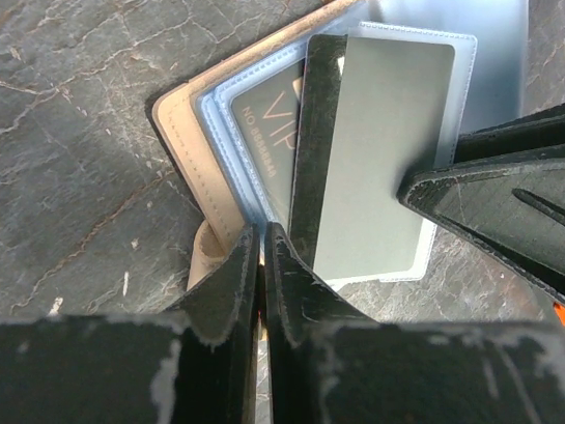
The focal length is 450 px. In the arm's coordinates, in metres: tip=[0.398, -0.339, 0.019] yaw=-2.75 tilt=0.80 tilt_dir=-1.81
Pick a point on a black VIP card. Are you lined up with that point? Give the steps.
Black VIP card: pixel (267, 105)
Spot straight below the gripper: (249, 224)
Offset right in the picture ≈ 0.002 m
Offset up in the picture ≈ 0.042 m
Picture right, in the arm's axes = (cos(yaw), sin(yaw)) = (cos(-2.75), sin(-2.75)) = (-0.924, -0.382)
Picture up, in the arm's axes = (-sin(yaw), cos(yaw)) = (0.382, -0.924)
Move = offset right × picture right + offset up × picture up = 0.002 × (-0.924, -0.382) + 0.042 × (0.382, -0.924) = (0.014, -0.040) m
Target = tip + move = (0.398, -0.339) + (0.014, -0.040) = (0.412, -0.379) m
Distance to move = √(0.014² + (-0.040)²) = 0.042 m
Lined up (within 0.02 m)? 0.042 ≥ 0.02, so no
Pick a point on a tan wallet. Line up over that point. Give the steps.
Tan wallet: pixel (176, 120)
Spot straight below the gripper: (249, 224)
Offset right in the picture ≈ -0.025 m
Offset up in the picture ≈ 0.039 m
Picture right, in the arm's axes = (cos(yaw), sin(yaw)) = (cos(-2.75), sin(-2.75)) = (-0.924, -0.382)
Picture up, in the arm's axes = (-sin(yaw), cos(yaw)) = (0.382, -0.924)
Move = offset right × picture right + offset up × picture up = -0.025 × (-0.924, -0.382) + 0.039 × (0.382, -0.924) = (0.038, -0.026) m
Target = tip + move = (0.398, -0.339) + (0.038, -0.026) = (0.436, -0.365) m
Distance to move = √(0.038² + (-0.026)²) = 0.046 m
Already lined up (within 0.02 m)? 0.046 ≥ 0.02, so no
